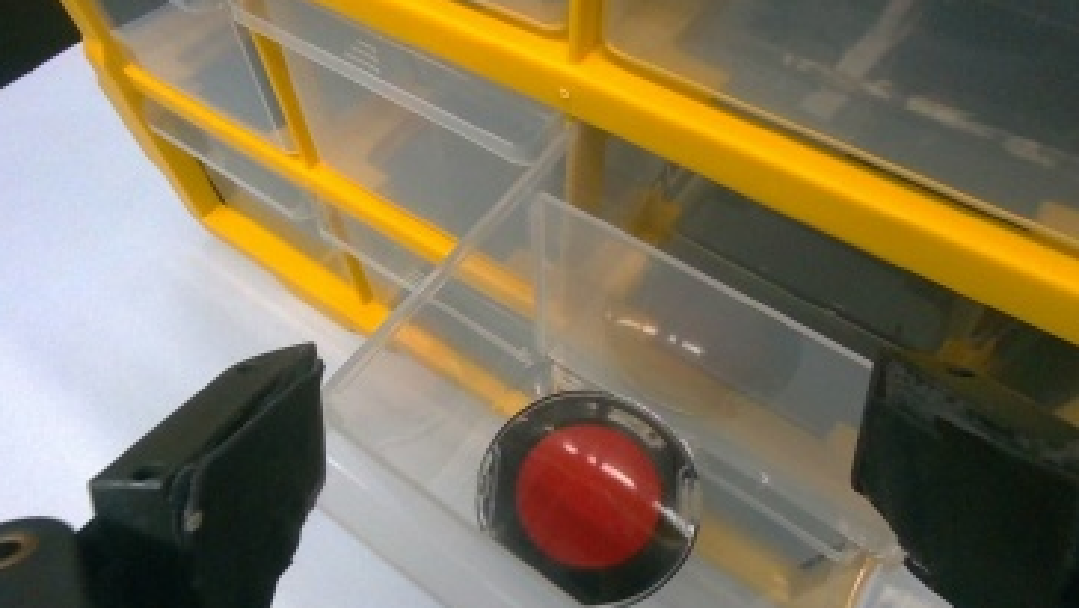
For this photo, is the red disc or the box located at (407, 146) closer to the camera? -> The red disc is nearer.
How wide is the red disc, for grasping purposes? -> Maybe 3.8 cm.
